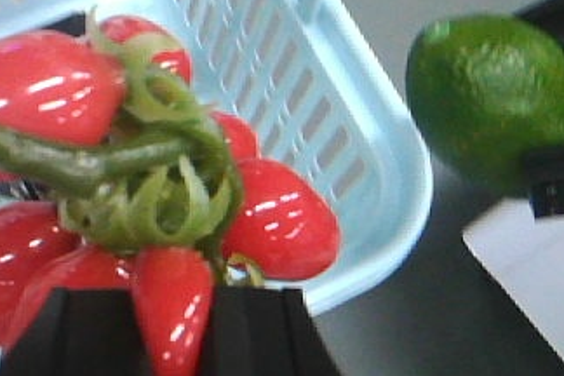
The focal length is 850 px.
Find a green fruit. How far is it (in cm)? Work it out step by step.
Pixel: (495, 89)
Opposite edges: (426, 143), (562, 48)
Size in the image = sqrt((562 - 426)^2 + (143 - 48)^2) = 166 px
True size ≈ 6.1 cm
Distance = focal length * true size / size in the image = 850 * 6.1 / 166 = 31.2 cm
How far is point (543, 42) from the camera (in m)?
0.32
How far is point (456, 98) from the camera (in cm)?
31.1
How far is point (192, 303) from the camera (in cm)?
10.6
